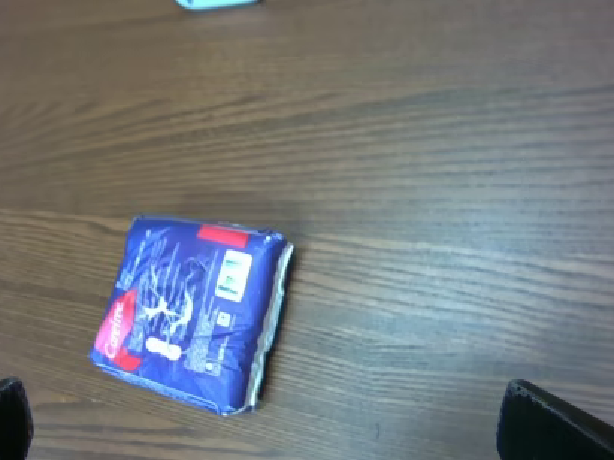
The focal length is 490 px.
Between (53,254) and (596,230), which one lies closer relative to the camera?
(596,230)

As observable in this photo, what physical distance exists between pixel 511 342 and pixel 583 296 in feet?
0.17

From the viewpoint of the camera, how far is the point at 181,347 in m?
0.32

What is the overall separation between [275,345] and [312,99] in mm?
204

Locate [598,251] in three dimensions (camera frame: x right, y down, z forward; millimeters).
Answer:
(186, 14, 328)

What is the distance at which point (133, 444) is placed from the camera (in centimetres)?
38.6

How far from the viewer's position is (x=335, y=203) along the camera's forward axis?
383 millimetres

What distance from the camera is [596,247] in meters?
0.33

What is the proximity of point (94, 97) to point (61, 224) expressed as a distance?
0.442ft

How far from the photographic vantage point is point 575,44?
1.180 ft

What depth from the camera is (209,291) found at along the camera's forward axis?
330 mm

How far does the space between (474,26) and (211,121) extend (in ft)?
0.74

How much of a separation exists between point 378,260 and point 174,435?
213 mm

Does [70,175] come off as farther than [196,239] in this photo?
Yes

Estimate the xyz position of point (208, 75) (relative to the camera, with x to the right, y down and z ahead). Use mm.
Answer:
(-92, -144, 443)

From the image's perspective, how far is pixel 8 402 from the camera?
3.24 inches

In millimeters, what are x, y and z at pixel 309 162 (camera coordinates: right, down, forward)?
(1, -55, 396)

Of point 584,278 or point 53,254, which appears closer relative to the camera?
point 584,278

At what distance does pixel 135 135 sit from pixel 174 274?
7.12 inches

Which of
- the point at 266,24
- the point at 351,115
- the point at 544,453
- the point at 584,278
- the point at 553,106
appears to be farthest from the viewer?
the point at 266,24

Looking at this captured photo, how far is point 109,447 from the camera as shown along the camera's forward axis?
15.41 inches

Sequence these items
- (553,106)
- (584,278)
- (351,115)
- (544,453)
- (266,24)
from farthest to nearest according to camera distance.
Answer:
1. (266,24)
2. (351,115)
3. (553,106)
4. (584,278)
5. (544,453)

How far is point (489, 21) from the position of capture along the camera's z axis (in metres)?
0.38
